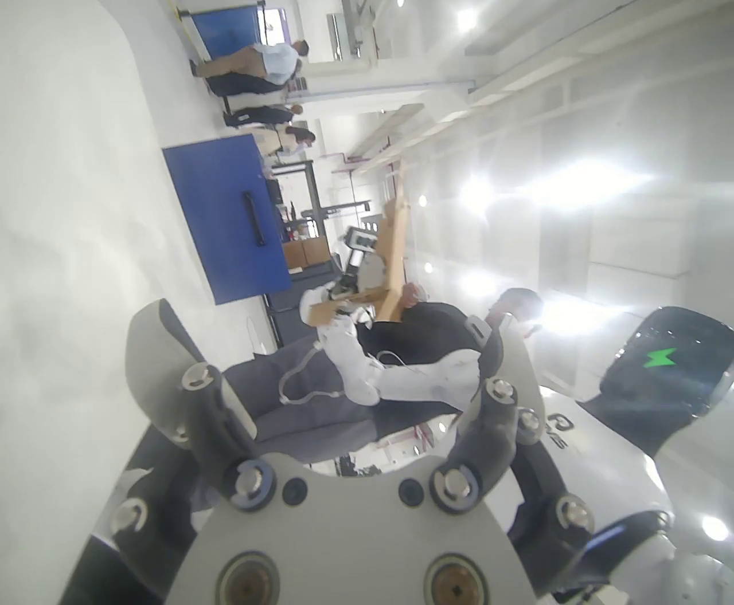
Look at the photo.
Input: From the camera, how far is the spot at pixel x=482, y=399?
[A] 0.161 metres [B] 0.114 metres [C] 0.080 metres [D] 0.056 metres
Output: [C] 0.080 metres
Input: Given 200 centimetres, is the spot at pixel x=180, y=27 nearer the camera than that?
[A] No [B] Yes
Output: [A] No
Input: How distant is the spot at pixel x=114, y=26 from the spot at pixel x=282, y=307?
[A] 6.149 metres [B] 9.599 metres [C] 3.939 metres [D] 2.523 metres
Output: [C] 3.939 metres
